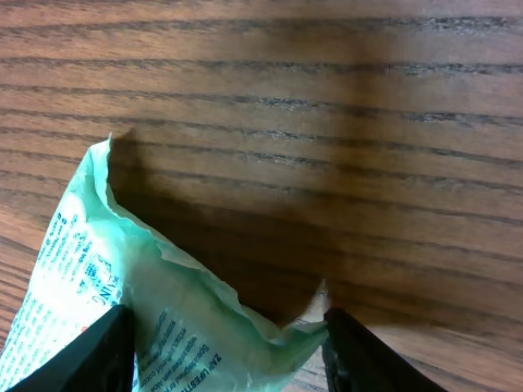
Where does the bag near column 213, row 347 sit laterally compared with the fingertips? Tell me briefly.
For the bag: 0.6 centimeters to the left.
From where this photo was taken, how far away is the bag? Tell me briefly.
Roughly 8.4 centimeters.
